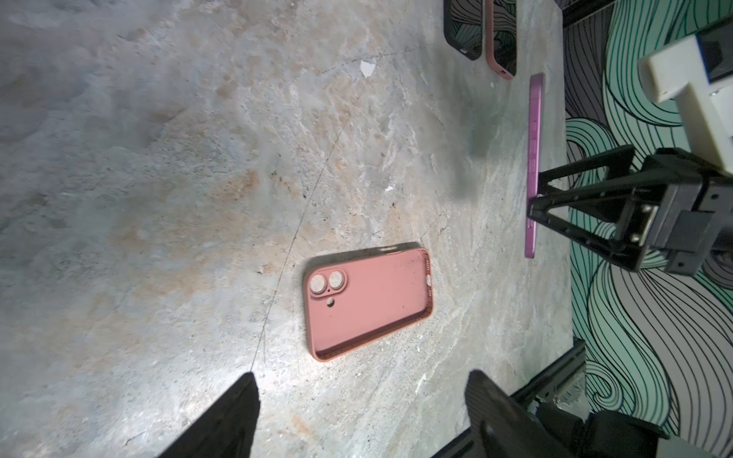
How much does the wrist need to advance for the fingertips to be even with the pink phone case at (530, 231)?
About 6.5 inches, forward only.

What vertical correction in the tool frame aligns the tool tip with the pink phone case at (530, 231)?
Go 0.9 inches down.

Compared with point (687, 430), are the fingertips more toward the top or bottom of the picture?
The fingertips are nearer the top of the picture than point (687, 430).

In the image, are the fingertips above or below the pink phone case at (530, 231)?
The fingertips appear below the pink phone case at (530, 231) in the image.

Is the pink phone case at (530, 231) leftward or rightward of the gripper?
That's right.

